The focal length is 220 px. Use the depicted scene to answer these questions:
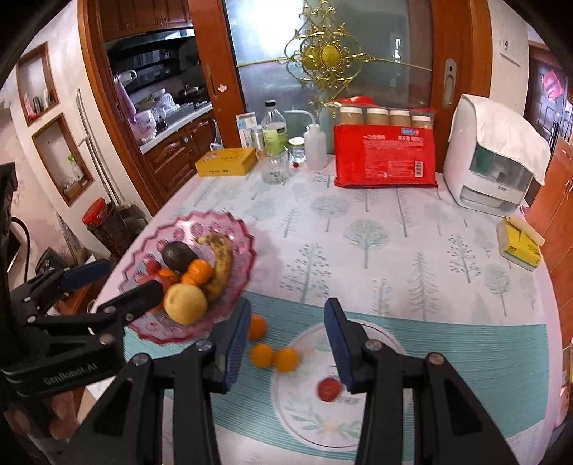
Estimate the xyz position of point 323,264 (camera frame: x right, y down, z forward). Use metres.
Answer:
(0.065, 0.033, 0.388)

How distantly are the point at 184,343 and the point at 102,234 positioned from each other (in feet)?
4.133

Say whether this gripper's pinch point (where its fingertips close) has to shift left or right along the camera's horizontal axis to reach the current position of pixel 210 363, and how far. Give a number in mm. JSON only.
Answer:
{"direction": "left", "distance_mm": 30}

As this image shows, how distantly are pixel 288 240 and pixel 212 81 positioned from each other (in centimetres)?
62.1

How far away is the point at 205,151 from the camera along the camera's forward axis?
164.8 cm

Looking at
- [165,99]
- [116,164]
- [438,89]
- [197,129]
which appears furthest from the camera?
[197,129]

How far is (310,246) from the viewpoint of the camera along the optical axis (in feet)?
1.376

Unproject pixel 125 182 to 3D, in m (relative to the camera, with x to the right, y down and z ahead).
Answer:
(-1.057, -0.417, 1.102)

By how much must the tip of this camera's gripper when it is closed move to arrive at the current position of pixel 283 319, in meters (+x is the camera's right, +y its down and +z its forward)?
(-0.007, 0.079, 0.201)

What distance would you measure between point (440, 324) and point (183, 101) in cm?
221.4

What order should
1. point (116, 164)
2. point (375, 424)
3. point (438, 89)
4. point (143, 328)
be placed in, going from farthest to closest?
point (116, 164)
point (438, 89)
point (143, 328)
point (375, 424)

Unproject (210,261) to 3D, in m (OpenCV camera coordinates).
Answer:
(-0.152, 0.030, 0.414)

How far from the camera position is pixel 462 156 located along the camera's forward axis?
374 millimetres

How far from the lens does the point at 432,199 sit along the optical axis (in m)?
0.474

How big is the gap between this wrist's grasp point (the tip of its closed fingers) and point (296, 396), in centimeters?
20.9

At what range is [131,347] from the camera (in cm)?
30.7

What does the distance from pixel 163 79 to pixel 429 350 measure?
253.2cm

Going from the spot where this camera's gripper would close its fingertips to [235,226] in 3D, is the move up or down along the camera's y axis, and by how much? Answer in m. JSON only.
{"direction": "up", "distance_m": 0.073}

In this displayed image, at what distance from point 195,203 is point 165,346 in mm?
392

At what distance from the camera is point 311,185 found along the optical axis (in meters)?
0.552

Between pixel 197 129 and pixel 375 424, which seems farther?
pixel 197 129

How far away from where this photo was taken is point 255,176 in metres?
0.615

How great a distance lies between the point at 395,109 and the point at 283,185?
0.361 metres

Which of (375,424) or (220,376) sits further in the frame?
(220,376)

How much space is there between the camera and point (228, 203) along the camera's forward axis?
542mm

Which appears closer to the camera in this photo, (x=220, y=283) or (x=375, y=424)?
(x=375, y=424)

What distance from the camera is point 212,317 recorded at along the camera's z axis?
296mm
